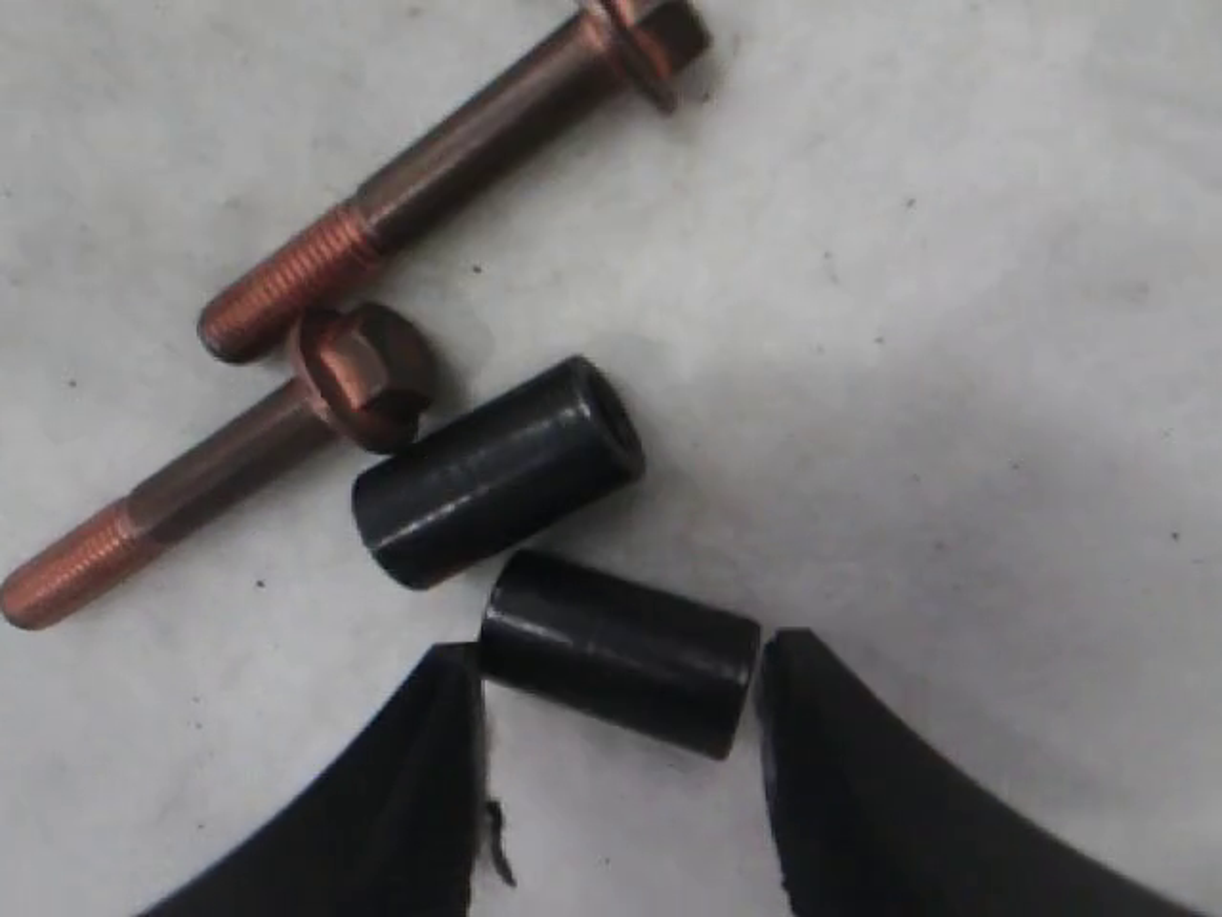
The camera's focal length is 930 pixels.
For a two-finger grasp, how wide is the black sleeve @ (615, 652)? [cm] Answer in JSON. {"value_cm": 1.8}
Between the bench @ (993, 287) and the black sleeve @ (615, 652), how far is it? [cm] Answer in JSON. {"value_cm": 6.5}
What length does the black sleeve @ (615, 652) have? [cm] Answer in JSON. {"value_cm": 3.5}
